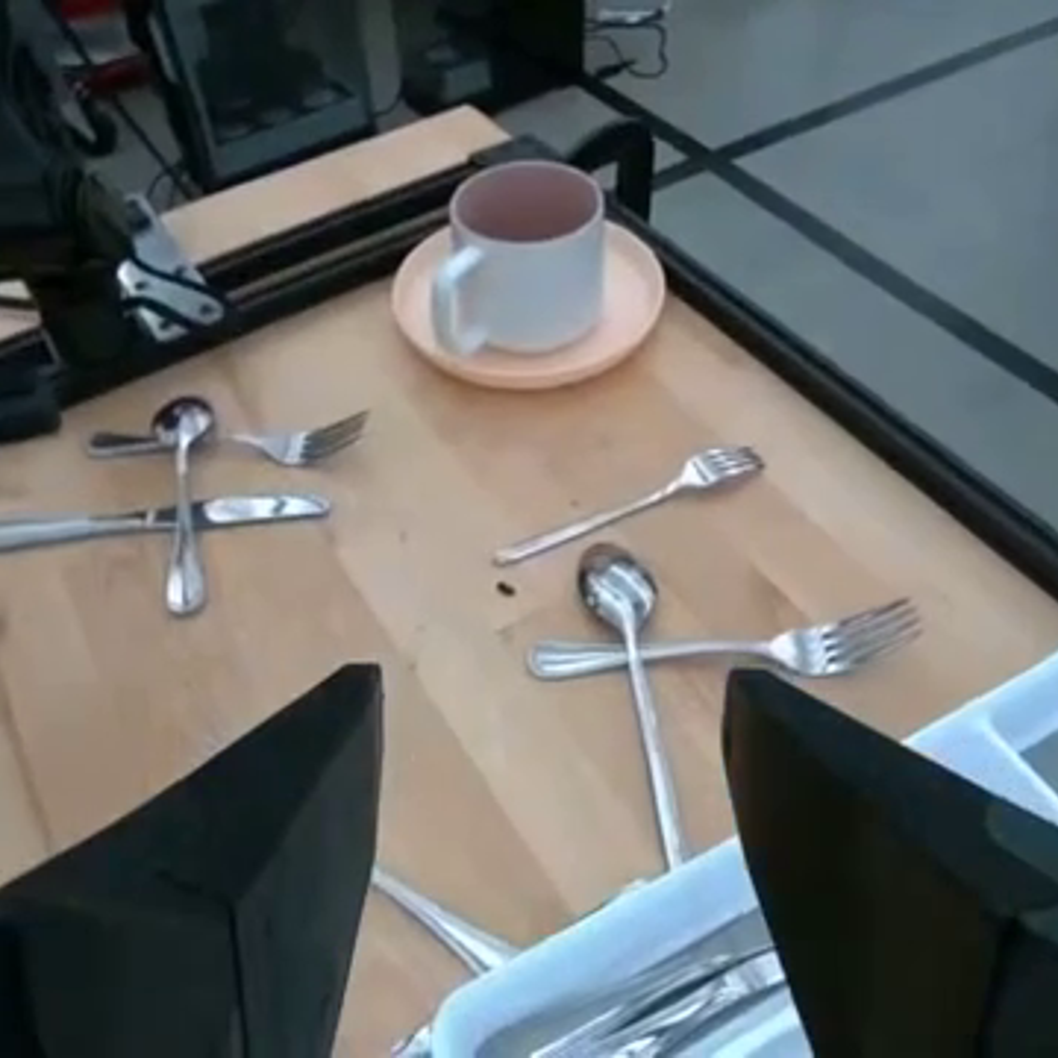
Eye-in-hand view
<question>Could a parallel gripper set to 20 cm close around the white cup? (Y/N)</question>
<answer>Y</answer>
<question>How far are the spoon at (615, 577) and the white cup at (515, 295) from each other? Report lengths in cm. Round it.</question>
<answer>19 cm</answer>
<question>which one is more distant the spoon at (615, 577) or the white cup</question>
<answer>The white cup</answer>
